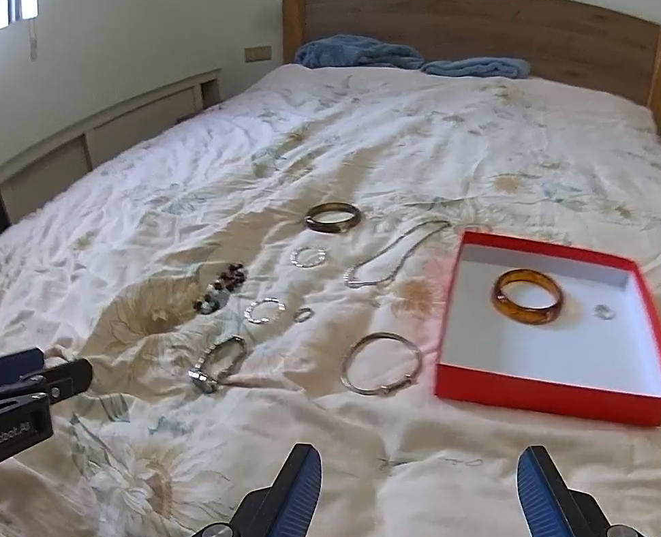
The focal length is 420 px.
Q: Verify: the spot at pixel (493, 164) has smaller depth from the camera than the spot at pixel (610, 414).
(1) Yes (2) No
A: (2) No
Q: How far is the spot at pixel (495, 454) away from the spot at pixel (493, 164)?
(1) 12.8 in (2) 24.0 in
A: (2) 24.0 in
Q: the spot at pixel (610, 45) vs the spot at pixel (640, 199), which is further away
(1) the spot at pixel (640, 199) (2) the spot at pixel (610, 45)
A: (2) the spot at pixel (610, 45)
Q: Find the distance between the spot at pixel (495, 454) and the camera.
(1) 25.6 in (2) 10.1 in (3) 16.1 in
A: (2) 10.1 in
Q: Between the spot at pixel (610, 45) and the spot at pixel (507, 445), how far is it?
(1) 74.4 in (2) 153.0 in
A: (1) 74.4 in
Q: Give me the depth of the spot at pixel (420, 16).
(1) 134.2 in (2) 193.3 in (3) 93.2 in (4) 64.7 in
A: (4) 64.7 in
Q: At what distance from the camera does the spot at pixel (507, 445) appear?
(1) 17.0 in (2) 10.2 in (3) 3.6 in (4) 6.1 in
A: (2) 10.2 in
